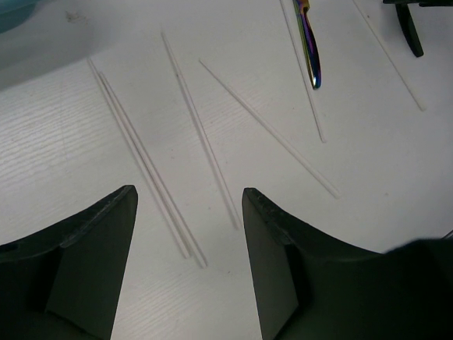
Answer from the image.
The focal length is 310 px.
How far ahead of the fingertips, along the approach axis, is the sticks at [145, 165] (millimetres)?
114mm.
After a 500mm push forward along its pointing axis, is the end effector still shy of the purple knife at [304, 28]? Answer yes or no.
No.
What direction, left or right, puts the gripper in line with the purple knife at [304, 28]?
Right.
Could you work out how far sideways the hand must move to line up with the sticks at [145, 165] (millimetres)?
53mm to the left.
